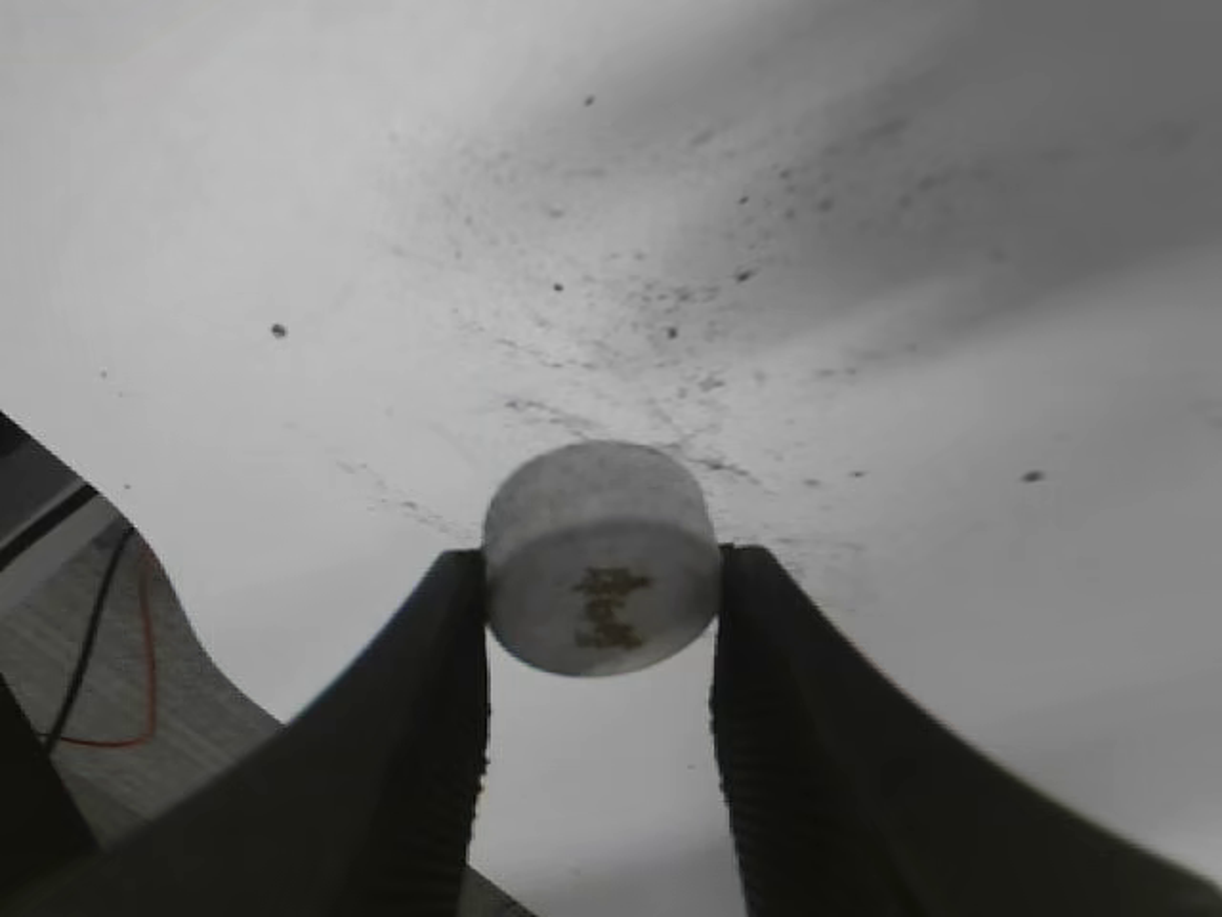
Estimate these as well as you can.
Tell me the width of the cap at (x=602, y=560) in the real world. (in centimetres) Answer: 2.9 cm
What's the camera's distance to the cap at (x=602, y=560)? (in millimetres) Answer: 113 mm
